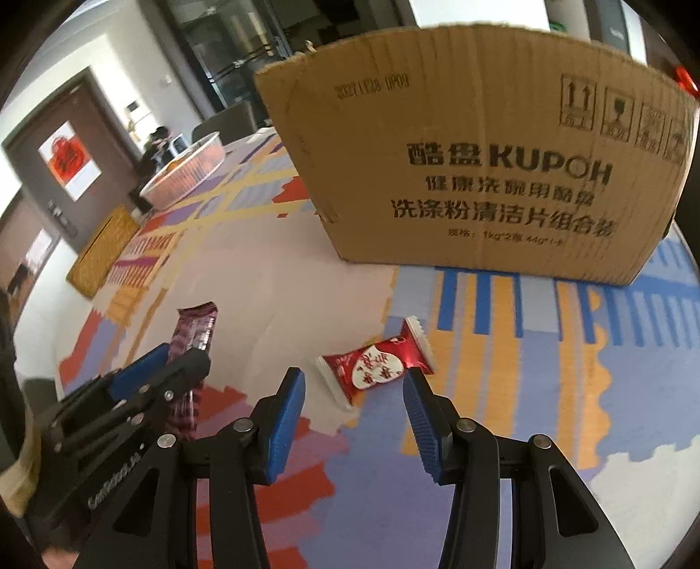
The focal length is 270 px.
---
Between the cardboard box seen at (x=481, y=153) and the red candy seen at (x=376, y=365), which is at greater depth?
the red candy

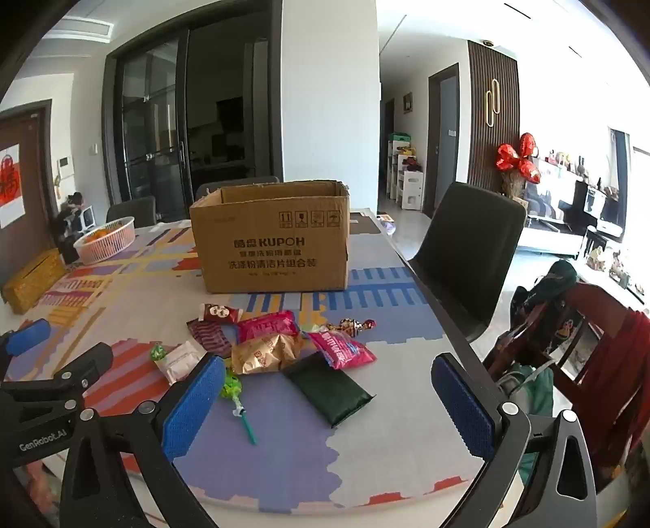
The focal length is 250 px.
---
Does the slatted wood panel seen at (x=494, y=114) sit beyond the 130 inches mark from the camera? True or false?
false

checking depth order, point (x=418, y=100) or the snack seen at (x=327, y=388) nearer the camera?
the snack seen at (x=327, y=388)

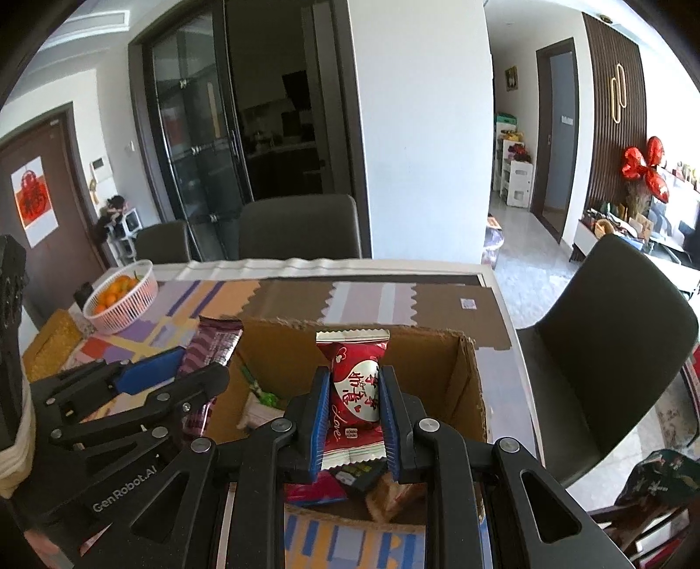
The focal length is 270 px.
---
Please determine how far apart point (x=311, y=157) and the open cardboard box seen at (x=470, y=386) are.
134.7 inches

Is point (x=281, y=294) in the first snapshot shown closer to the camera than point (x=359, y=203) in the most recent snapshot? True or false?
true

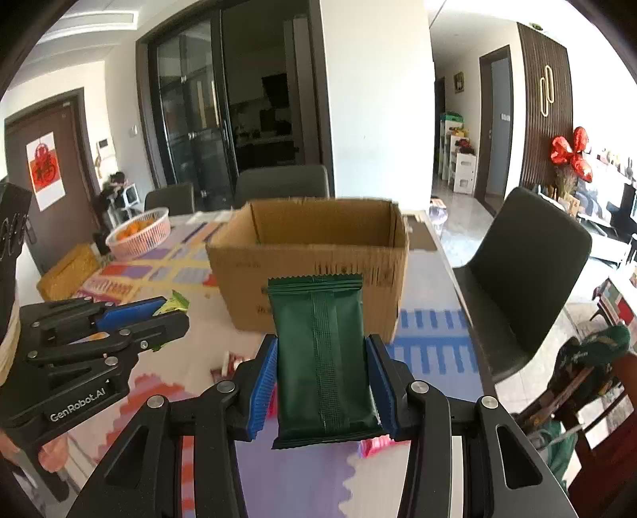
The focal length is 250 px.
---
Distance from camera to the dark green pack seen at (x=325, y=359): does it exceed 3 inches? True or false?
true

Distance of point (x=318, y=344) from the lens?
4.5 inches

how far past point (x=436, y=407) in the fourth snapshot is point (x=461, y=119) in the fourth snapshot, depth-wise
111.2 inches

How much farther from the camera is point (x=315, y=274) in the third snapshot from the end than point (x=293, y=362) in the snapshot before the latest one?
4.6 inches

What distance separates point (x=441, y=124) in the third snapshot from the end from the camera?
111.5 inches

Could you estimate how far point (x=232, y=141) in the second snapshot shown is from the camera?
100.4 inches

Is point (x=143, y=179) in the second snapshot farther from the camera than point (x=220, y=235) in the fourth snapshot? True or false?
true

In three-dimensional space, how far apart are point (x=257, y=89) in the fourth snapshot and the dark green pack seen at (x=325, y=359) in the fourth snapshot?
159.3 inches

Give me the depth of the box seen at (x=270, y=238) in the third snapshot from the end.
13.5 inches

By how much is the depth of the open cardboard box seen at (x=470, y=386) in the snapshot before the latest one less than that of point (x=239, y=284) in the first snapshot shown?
2.4 inches

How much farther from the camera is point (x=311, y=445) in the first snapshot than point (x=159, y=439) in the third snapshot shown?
2.9 inches

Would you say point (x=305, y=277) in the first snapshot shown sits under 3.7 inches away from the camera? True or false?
false

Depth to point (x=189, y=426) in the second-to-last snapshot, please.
5.0 inches

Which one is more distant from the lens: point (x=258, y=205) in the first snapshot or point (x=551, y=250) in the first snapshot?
point (x=258, y=205) in the first snapshot

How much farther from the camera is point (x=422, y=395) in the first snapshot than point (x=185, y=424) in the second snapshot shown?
1.2 inches

